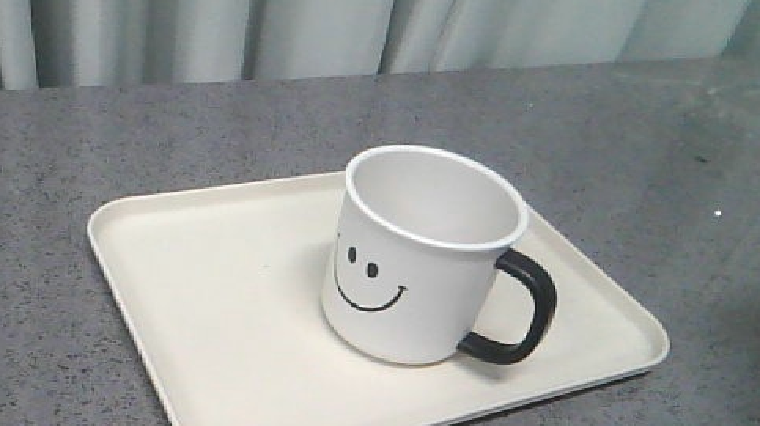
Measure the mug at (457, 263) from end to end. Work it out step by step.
Actual size: about 10.6 cm
Edge pixels: (336, 239), (552, 282)
Size in pixels = sqrt((552 - 336)^2 + (282 - 239)^2) = 220 px
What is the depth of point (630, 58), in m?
0.858
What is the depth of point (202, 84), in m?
0.643
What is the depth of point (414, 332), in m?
0.388
